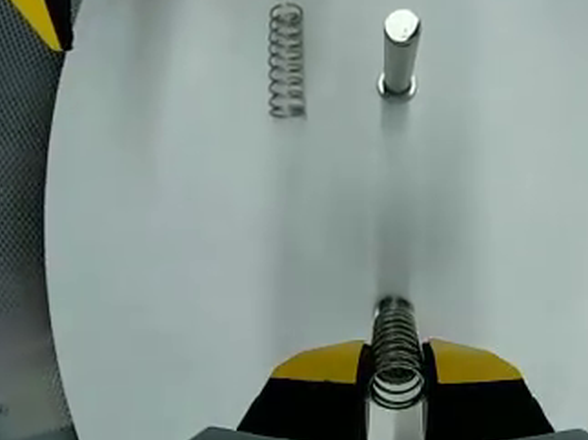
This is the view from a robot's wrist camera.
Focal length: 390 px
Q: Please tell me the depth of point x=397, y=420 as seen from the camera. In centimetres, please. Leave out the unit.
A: 15.5
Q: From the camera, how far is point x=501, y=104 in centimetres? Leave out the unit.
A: 14.4
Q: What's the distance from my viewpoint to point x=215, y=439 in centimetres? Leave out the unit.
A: 6.5
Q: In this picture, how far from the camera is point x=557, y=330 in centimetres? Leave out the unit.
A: 13.9
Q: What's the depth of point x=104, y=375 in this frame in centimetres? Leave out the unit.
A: 19.0
